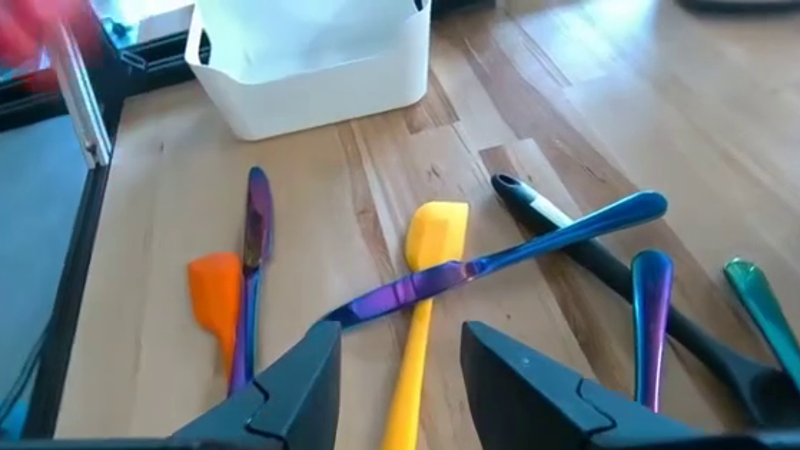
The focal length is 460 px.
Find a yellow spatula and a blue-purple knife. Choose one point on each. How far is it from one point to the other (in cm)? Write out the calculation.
Yellow spatula: pixel (420, 310), depth ≈ 28.0 cm
Blue-purple knife: pixel (513, 258), depth ≈ 28.0 cm
Offset across the image ≈ 6.4 cm
Depth offset = 28.0 − 28.0 = 0.0 cm
Distance = √(offset across the image² + depth offset²) = √(6.4² + 0.0²) = 6.4 cm
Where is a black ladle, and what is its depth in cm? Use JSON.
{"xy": [690, 334], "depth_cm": 23.6}
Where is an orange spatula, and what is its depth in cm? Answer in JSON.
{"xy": [215, 293], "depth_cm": 31.7}
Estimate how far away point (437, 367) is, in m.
0.26
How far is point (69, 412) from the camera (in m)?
0.29
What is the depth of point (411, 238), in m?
0.31
